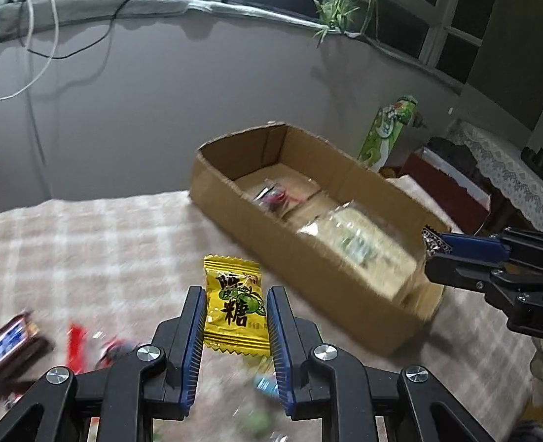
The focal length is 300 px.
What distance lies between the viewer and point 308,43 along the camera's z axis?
656 millimetres

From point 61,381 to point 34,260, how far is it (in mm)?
206

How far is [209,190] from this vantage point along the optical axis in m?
0.277

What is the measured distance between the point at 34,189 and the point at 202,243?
0.601 m

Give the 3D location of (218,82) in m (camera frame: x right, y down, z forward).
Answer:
(-0.115, -0.314, 0.632)

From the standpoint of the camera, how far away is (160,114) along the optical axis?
24.51 inches

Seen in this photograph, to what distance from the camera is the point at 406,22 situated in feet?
5.040

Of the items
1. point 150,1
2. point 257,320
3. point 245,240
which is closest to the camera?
point 257,320

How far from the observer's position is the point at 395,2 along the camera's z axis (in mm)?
1382

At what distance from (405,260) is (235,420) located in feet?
0.692

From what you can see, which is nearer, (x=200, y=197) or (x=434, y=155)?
(x=200, y=197)

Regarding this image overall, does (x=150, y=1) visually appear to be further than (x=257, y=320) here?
Yes

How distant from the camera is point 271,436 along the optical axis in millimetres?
165

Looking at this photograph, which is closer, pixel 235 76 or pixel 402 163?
pixel 235 76

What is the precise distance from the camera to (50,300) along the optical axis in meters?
0.183

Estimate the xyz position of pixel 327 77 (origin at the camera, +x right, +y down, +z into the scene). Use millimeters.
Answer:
(160, -384, 747)

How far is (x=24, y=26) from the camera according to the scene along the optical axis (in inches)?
13.17

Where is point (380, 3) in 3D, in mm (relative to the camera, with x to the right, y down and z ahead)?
(690, -1271, 1378)

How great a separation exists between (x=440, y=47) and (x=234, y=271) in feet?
7.812

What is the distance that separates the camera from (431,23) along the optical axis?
1575 mm

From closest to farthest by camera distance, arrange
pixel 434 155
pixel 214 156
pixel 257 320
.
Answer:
pixel 257 320, pixel 214 156, pixel 434 155

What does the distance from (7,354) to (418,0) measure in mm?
2291

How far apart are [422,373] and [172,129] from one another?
699 millimetres
